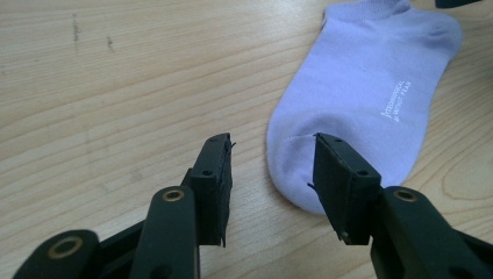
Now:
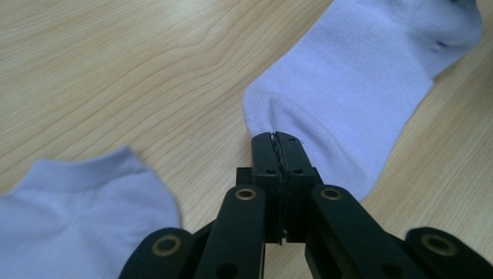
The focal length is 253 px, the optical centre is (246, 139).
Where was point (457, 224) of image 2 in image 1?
out of view
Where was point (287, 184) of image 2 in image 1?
on the gripper
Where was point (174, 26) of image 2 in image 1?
out of view
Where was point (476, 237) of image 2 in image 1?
out of view
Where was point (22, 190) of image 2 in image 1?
[338, 55]
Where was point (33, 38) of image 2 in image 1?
out of view
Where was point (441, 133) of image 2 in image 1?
out of view
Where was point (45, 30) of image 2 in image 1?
out of view
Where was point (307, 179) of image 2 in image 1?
on the gripper
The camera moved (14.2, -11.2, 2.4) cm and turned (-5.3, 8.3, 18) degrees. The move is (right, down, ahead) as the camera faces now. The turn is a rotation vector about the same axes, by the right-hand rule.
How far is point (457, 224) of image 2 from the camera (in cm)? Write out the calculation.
Same point in image 1: out of view, so can't triangulate
Depth by eye: about 14.9 cm
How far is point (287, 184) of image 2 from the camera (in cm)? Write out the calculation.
Same point in image 1: it moves with the camera, so can't triangulate
Depth by eye: about 7.6 cm
